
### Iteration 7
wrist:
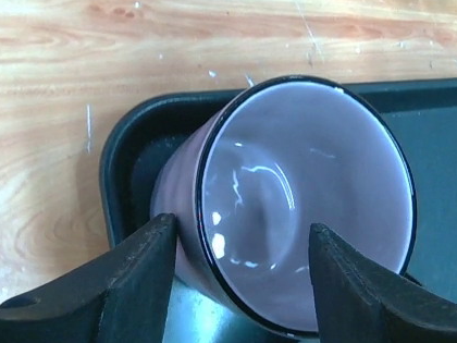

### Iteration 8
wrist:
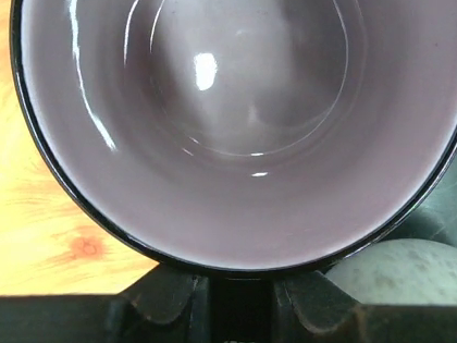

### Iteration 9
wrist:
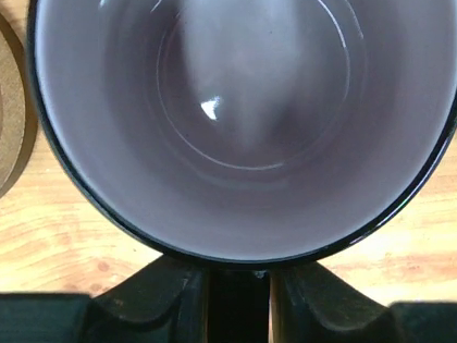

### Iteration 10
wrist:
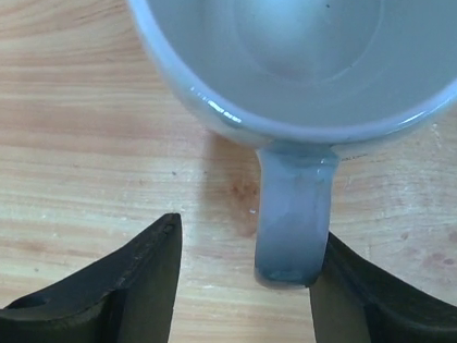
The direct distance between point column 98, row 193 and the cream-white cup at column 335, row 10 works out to 12.6 centimeters.
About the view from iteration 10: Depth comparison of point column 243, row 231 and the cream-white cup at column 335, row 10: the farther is point column 243, row 231.
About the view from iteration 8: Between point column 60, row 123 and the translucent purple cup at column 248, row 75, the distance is 6.6 centimeters.
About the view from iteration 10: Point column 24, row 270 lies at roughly 20.7 centimeters from the camera.
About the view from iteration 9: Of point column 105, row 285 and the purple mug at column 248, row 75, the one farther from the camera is point column 105, row 285.
